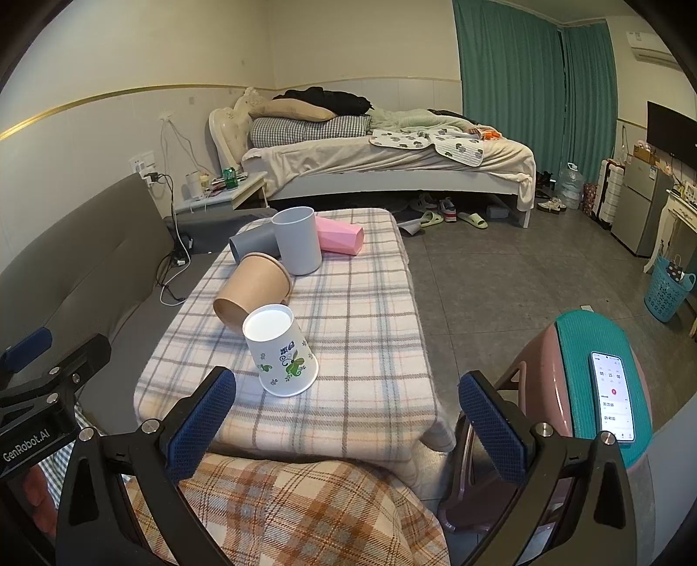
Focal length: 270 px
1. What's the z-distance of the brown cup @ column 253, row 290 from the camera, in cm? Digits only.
32.5
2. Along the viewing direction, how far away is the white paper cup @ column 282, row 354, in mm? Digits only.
245
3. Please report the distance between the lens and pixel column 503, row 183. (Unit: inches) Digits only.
56.3
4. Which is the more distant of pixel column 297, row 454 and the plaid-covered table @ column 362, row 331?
plaid-covered table @ column 362, row 331
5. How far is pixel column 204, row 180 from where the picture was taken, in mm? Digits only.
1284
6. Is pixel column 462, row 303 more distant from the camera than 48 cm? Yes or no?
yes
